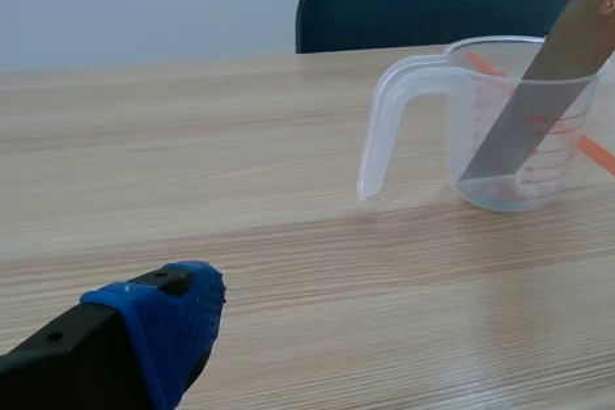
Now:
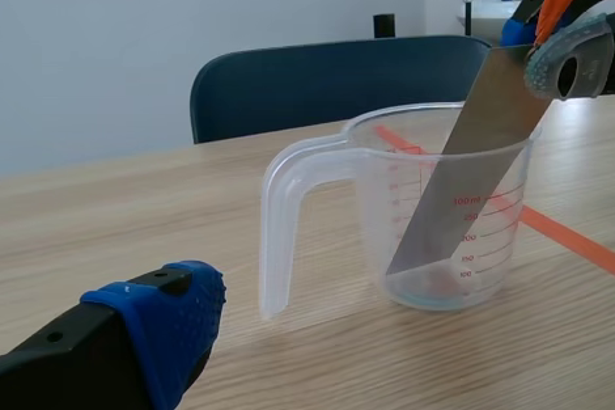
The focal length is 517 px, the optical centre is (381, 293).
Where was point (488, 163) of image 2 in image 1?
[559, 90]
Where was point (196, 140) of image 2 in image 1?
[299, 50]
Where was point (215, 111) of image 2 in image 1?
[319, 24]
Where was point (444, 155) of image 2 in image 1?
[523, 80]
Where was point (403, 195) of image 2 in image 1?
[486, 110]
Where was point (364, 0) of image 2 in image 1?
out of view
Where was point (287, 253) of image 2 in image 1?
[386, 147]
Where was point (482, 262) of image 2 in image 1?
[540, 175]
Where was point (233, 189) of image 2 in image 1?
[333, 96]
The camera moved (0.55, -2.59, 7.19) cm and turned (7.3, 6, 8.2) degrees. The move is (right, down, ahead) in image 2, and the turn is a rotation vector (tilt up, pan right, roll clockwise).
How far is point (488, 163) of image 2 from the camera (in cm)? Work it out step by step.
Same point in image 1: (559, 90)
Lens distortion: small
With the camera's turn undone = (559, 90) rotated by (-7.3, -6, -8.2) degrees = (471, 149)
Disparity in x = 471 − 488 = -17 px
Pixels from centre = 471 − 381 = 90 px
Depth = (focal length × move right − pixels from centre × move ahead) ÷ disparity = (517 × 0.55 − 90 × 7.19) ÷ (-17) = (284.35 − 647.1) ÷ (-17) = -362.75 ÷ (-17) = 21.3 cm
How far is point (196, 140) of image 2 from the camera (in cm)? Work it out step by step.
Same point in image 1: (299, 50)
Lens distortion: small
With the camera's turn undone = (299, 50) rotated by (-7.3, -6, -8.2) degrees = (219, 139)
Disparity in x = 219 − 196 = 23 px
Pixels from centre = 219 − 381 = -162 px
Depth = (focal length × move right − pixels from centre × move ahead) ÷ disparity = (517 × 0.55 − (-162) × 7.19) ÷ 23 = (284.35 − (-1164.78)) ÷ 23 = 1449.13 ÷ 23 = 63.0 cm
